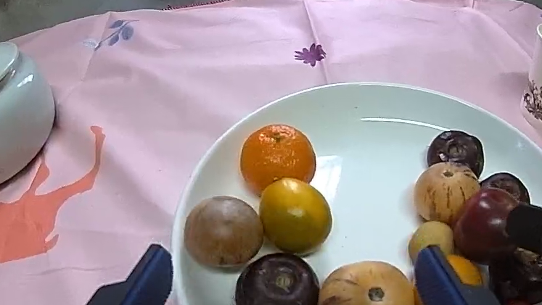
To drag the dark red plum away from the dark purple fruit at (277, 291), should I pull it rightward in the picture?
yes

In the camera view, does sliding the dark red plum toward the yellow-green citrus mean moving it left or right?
left

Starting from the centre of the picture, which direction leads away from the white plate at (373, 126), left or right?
left

